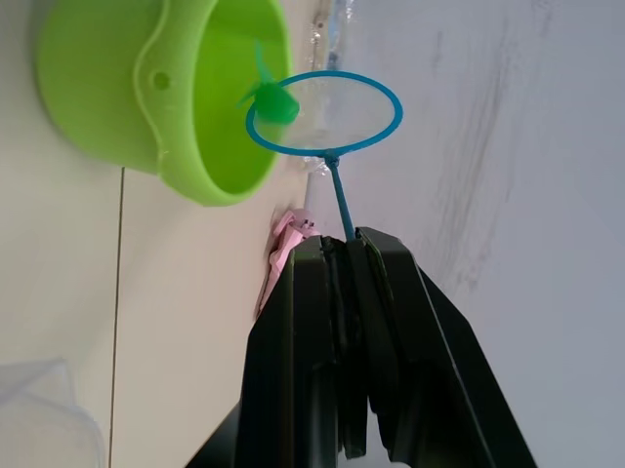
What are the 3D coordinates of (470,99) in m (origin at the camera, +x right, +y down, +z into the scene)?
(0.254, -0.212, 0.614)

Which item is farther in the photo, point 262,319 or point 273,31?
point 273,31

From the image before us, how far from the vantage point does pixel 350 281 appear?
0.07 m

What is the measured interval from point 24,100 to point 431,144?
1.935 ft

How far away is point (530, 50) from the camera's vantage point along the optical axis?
0.56m

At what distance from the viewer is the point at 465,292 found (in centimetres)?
68.5

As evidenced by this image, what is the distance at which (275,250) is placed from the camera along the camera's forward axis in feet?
1.88

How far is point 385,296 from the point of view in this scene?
66 mm

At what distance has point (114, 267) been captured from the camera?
0.27 m

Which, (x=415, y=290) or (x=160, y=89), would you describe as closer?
(x=415, y=290)

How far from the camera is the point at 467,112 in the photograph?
0.62 meters

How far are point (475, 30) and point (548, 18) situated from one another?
0.10 meters

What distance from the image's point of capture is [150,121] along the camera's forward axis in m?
0.15

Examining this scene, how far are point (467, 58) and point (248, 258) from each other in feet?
1.52

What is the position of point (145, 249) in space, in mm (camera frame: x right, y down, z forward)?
(-128, 14, 293)

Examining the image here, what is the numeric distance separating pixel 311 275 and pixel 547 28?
2.164 feet

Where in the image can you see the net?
(325, 112)

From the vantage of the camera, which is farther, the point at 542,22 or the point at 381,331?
the point at 542,22
